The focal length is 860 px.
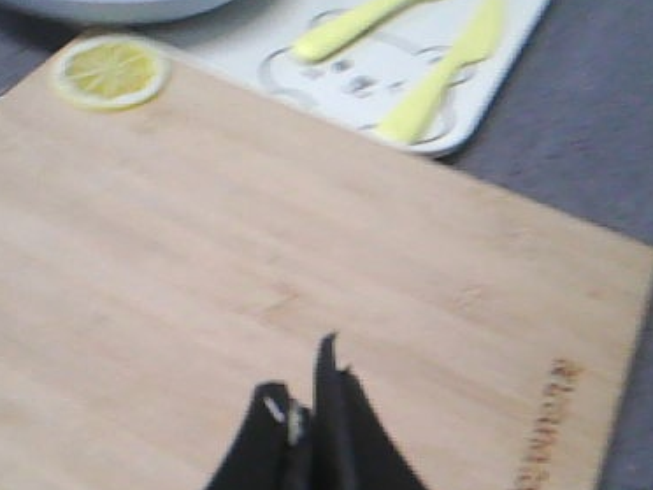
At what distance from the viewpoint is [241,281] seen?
0.375m

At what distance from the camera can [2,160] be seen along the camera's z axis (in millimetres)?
406

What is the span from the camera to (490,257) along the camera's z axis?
40.2 centimetres

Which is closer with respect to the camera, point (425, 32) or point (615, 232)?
point (615, 232)

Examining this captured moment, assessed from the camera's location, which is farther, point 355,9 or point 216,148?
point 355,9

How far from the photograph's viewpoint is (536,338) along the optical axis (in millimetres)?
375

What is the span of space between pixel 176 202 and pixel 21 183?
7.2cm

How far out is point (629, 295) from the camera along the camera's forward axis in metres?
0.397

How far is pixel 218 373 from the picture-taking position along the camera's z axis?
0.344 m

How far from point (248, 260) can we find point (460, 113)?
17.4 centimetres

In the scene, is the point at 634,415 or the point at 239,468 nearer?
the point at 239,468

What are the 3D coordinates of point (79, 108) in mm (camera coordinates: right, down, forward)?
(-126, -70, 436)

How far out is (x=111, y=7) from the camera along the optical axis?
45.5 centimetres

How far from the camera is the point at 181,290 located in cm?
36.9

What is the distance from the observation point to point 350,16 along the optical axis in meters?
0.526

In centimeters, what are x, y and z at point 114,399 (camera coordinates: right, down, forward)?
(-8.1, 5.9, 33.2)

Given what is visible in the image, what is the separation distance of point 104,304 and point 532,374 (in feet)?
0.588

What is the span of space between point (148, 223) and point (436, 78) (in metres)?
0.204

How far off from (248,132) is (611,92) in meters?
0.233

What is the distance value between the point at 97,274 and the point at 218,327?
0.192ft

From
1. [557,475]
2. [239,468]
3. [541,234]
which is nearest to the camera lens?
[239,468]

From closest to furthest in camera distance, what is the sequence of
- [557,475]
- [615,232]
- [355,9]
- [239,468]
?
[239,468] < [557,475] < [615,232] < [355,9]

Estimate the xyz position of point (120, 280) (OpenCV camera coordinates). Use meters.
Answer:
(-0.088, 0.015, 0.368)
